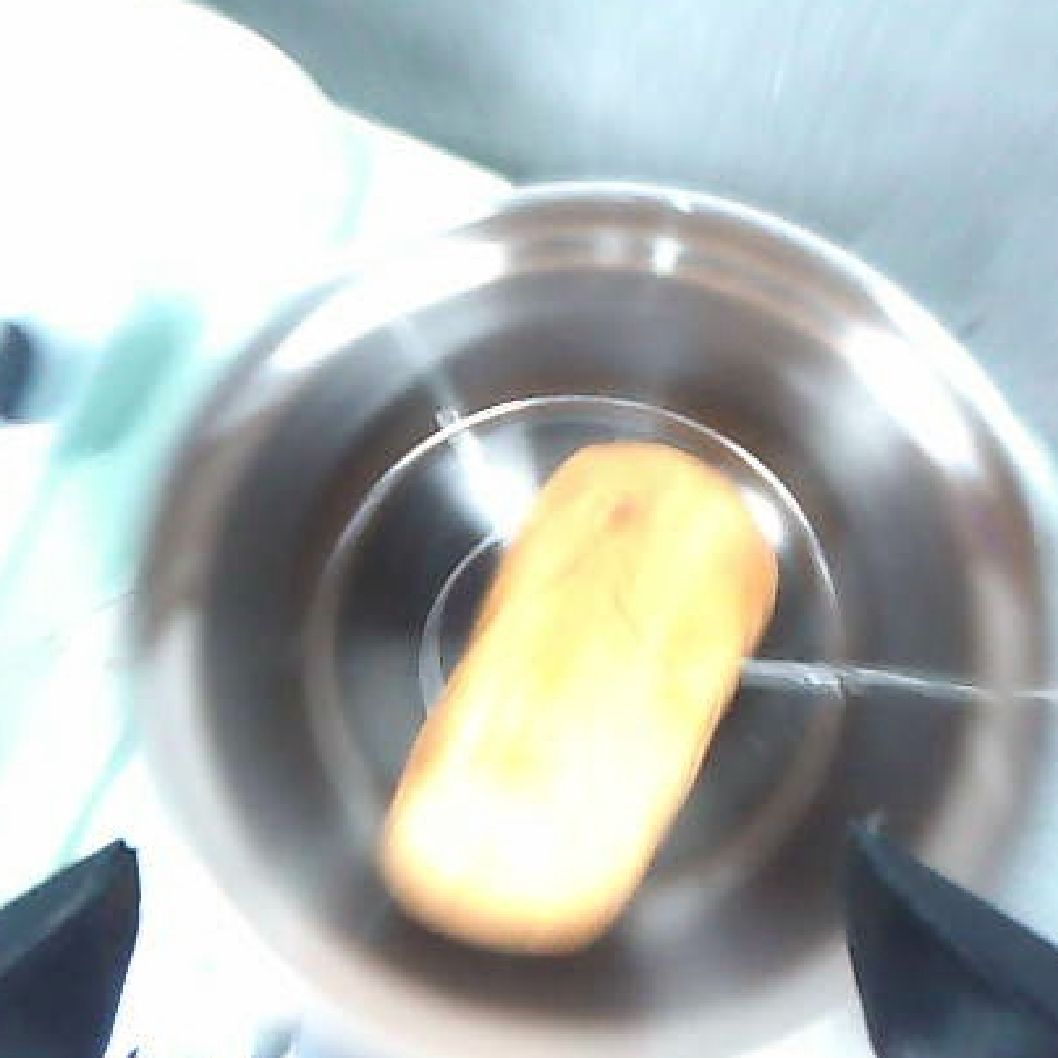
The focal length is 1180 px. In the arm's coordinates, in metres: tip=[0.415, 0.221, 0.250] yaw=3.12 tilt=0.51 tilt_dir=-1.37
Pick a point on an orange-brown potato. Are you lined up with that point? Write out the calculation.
Orange-brown potato: pixel (585, 690)
Spot straight below the gripper: (546, 821)
Error right in the image: about 0.007 m
Error up in the image: about 0.022 m
Image right, in the arm's axes = (cos(yaw), sin(yaw)) = (cos(3.12), sin(3.12)) = (-1.000, 0.022)
Image up, in the arm's axes = (-sin(yaw), cos(yaw)) = (-0.022, -1.000)
Move = error right * image right + error up * image up = 0.007 * (-1.000, 0.022) + 0.022 * (-0.022, -1.000) = (-0.007, -0.022) m
New position = tip + move = (0.415, 0.221) + (-0.007, -0.022) = (0.408, 0.199) m
Distance to move = sqrt((-0.007)^2 + (-0.022)^2) = 0.023 m
Lined up (within 0.02 m)? 0.023 >= 0.02, so no
